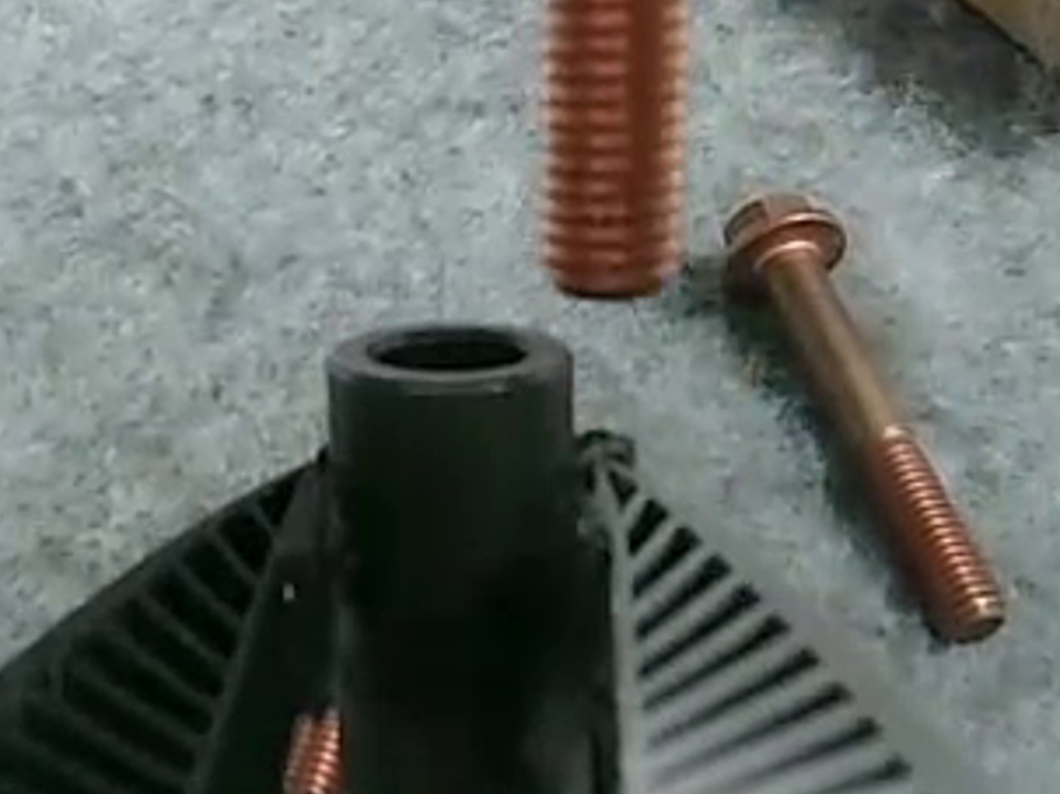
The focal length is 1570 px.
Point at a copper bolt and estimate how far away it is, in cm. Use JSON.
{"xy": [785, 243], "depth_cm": 24.0}
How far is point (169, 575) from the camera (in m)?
0.11
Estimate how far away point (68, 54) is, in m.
0.33
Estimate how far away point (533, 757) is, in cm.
12.3
